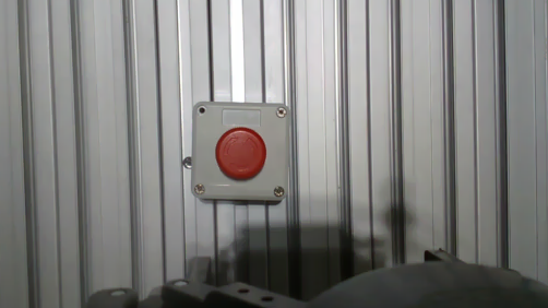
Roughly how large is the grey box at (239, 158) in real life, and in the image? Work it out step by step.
Real size ≈ 7.0 cm
Edges: (239, 199), (241, 103)
Size in the image = sqrt((241 - 239)^2 + (199 - 103)^2) = 96 px
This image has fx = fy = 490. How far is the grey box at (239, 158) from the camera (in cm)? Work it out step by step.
Distance = focal length * real size / size in the image = 490 * 7.0 / 96 = 35.7 cm
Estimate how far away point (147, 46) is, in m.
0.423
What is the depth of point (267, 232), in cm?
42.6
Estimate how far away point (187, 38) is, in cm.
42.3
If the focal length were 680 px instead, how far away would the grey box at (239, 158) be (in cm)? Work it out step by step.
Distance = focal length * real size / size in the image = 680 * 7.0 / 96 = 49.6 cm
